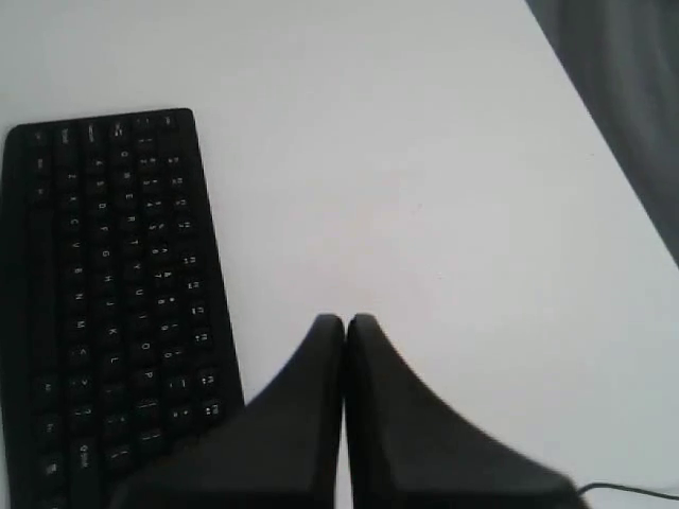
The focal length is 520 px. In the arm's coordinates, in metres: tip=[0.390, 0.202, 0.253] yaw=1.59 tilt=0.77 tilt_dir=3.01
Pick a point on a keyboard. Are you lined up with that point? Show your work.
Keyboard: pixel (119, 368)
Going straight down, the gripper lands at: (274, 429)
Error right in the picture ≈ -0.102 m
Error up in the picture ≈ 0.034 m
Picture right, in the arm's axes = (cos(yaw), sin(yaw)) = (cos(1.59), sin(1.59)) = (-0.019, 1.000)
Picture up, in the arm's axes = (-sin(yaw), cos(yaw)) = (-1.000, -0.019)
Move = error right · picture right + error up · picture up = -0.102 · (-0.019, 1.000) + 0.034 · (-1.000, -0.019) = (-0.032, -0.103) m
Target = tip + move = (0.390, 0.202) + (-0.032, -0.103) = (0.358, 0.099) m
Distance to move = √((-0.032)² + (-0.103)²) = 0.108 m
Lined up (within 0.02 m)? 0.108 ≥ 0.02, so no
